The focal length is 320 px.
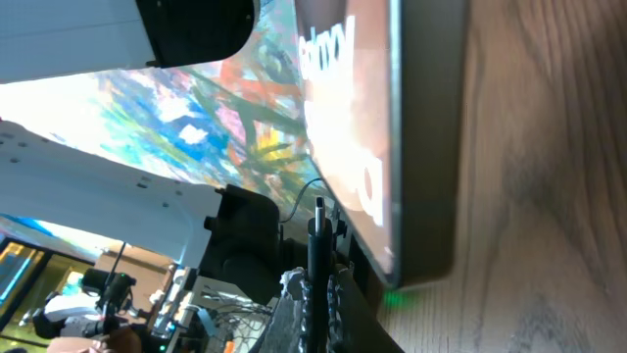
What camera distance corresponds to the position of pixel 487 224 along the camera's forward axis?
0.236 meters

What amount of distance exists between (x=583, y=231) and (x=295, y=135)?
0.966 metres

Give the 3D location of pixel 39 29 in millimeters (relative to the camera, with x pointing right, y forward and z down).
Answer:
(-156, 182, -84)

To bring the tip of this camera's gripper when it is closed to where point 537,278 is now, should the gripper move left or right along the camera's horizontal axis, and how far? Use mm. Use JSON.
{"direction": "right", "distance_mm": 137}

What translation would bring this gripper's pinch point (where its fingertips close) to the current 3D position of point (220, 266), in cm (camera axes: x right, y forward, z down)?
(-7.7, 17.7, 4.3)

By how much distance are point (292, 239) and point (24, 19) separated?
0.881 ft

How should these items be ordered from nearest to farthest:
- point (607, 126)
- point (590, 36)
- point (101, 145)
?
1. point (607, 126)
2. point (590, 36)
3. point (101, 145)

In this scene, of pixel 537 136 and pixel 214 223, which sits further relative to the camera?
pixel 214 223

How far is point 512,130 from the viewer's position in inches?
9.84

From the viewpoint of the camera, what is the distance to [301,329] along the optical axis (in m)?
0.069

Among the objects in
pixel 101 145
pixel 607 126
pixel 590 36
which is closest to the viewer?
pixel 607 126

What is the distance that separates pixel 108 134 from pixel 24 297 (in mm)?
4371

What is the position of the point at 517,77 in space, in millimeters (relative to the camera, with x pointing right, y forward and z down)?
(176, 268, -82)

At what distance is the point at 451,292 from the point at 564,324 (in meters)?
0.078

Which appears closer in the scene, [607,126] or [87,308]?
[607,126]

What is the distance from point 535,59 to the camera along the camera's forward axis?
25.9 centimetres

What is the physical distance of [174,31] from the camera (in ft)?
0.595

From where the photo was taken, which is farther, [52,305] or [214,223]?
[52,305]

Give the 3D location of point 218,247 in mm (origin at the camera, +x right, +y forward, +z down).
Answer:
(-78, 272, 62)

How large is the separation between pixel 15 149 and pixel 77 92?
121.2 cm

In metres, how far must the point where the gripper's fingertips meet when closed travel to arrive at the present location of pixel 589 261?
0.169

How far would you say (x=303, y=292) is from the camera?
81 mm

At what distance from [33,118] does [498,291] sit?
1.922m

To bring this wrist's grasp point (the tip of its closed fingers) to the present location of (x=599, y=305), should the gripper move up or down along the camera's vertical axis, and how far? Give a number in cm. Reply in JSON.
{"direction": "down", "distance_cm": 3.1}

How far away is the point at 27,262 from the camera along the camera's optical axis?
4.324 m

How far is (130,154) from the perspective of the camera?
4.935 ft

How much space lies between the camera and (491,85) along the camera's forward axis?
29.2 cm
